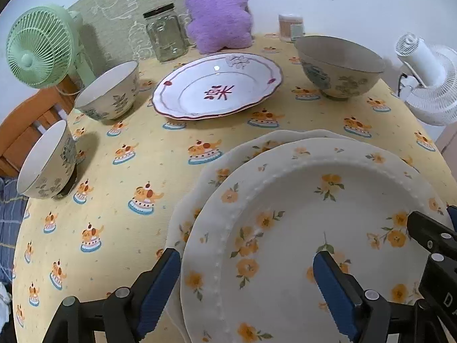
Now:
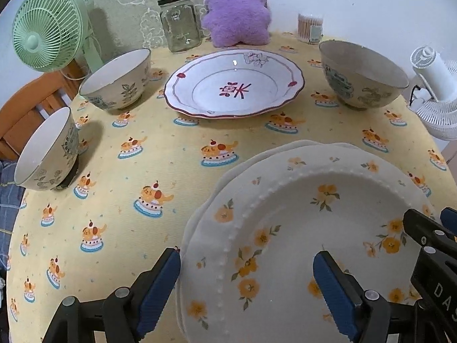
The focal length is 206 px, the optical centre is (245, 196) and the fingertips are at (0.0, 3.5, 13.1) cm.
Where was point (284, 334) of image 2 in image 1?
[278, 317]
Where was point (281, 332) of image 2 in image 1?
[276, 315]
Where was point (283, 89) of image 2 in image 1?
[263, 86]
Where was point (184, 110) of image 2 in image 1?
[170, 114]
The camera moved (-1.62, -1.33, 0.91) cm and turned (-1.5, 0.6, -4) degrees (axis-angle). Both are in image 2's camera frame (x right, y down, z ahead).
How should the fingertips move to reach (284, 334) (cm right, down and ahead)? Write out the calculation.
Same point in image 1: (278, 317)
Lens distortion: too large to triangulate
Depth by eye ≈ 11.6 cm
Right of the camera ≈ 2.6 cm
Down from the camera ≈ 9.4 cm
From the fingertips = (right, down, depth) - fingertips = (2.6, 9.4, 11.6) - (0.0, 3.5, 13.1) = (2.6, 5.9, -1.5) cm
Between the fingers? no
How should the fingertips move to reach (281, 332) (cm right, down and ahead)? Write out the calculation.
Same point in image 1: (276, 315)
Lens distortion: too large to triangulate
Depth by eye ≈ 11.6 cm
Right of the camera ≈ 2.5 cm
Down from the camera ≈ 9.3 cm
From the fingertips = (right, down, depth) - fingertips = (2.5, 9.3, 11.6) - (0.0, 3.5, 13.1) = (2.5, 5.8, -1.5) cm
Between the fingers? no
